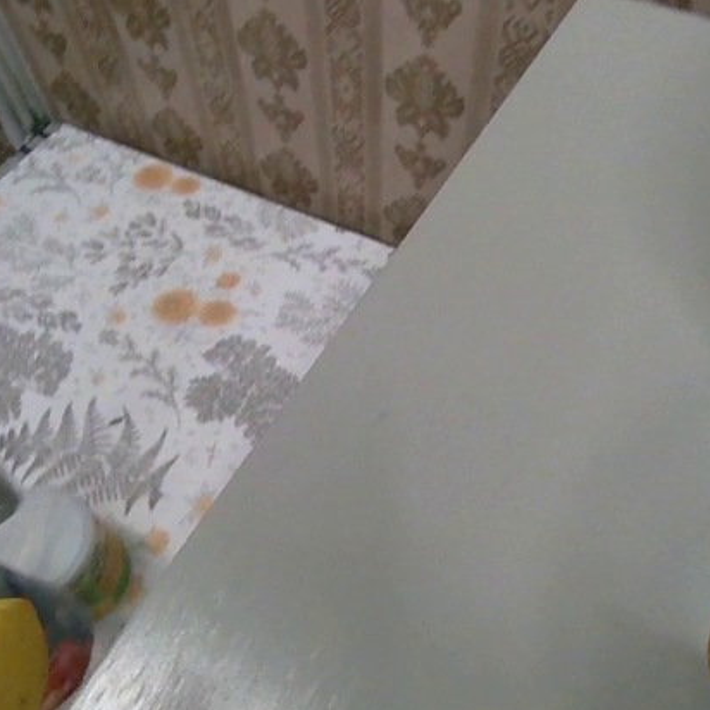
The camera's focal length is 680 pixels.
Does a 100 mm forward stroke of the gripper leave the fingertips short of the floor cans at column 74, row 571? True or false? true
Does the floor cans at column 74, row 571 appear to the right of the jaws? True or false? false
